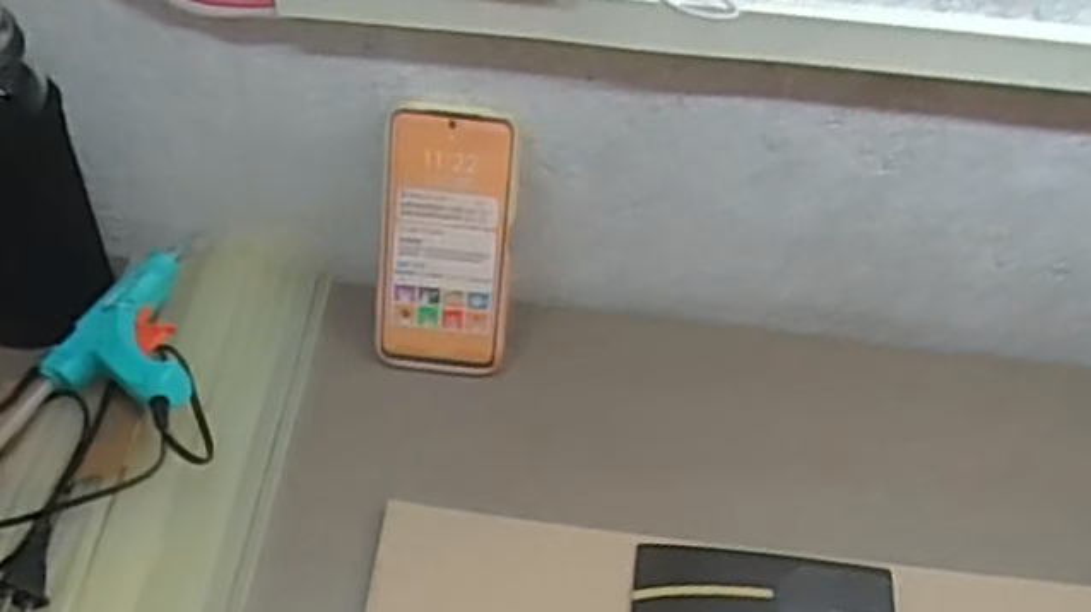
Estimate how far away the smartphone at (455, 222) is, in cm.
67.0
